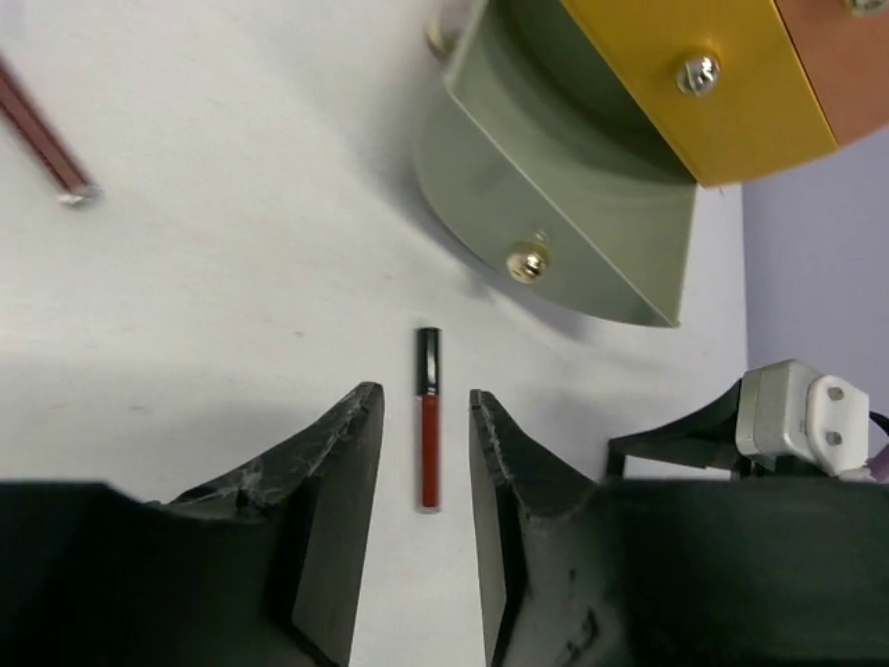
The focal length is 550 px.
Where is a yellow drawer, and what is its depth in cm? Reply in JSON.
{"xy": [757, 124], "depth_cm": 31.8}
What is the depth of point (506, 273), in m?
0.33
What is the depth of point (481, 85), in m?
0.34
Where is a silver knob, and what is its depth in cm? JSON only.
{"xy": [699, 75], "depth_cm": 28.0}
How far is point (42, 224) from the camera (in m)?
0.20
